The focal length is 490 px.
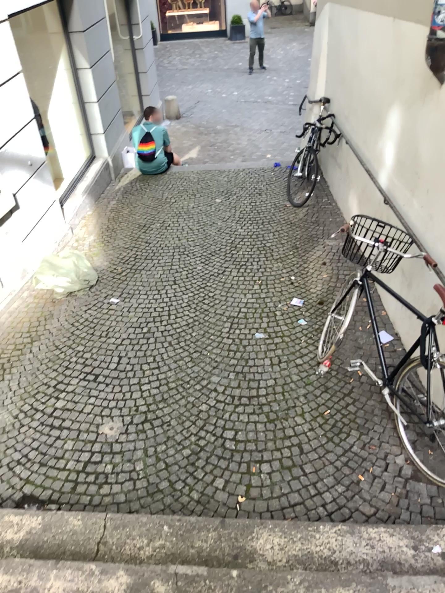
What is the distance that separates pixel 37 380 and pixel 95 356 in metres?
0.43

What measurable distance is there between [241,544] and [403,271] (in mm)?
2161

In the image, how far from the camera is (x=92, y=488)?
2.71m

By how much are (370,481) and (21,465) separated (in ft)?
6.49

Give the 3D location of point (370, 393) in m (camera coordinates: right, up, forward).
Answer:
(0.96, -0.67, 3.16)

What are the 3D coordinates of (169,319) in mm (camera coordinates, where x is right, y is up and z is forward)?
(-425, -240, 4004)

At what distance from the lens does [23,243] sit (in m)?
4.32

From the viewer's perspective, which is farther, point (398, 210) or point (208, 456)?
point (398, 210)

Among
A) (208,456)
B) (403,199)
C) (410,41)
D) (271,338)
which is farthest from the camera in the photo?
(271,338)

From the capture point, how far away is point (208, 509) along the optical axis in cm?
254

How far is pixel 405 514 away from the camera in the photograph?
97.0 inches

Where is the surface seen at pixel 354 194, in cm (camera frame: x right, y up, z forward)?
(124, 89, 459)

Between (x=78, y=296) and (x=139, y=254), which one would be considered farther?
(x=139, y=254)

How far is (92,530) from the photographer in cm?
233

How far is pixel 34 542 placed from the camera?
225 centimetres

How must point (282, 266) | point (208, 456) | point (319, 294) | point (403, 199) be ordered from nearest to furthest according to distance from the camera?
point (208, 456) → point (403, 199) → point (319, 294) → point (282, 266)

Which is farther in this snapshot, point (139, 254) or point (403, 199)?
point (139, 254)

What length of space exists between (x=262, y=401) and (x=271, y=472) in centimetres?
55

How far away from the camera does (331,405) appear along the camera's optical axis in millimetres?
3119

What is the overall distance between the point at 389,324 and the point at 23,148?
3326 mm

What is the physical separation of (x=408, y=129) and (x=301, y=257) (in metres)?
1.74

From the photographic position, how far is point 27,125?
4270 mm

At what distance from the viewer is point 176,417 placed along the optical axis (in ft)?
10.3
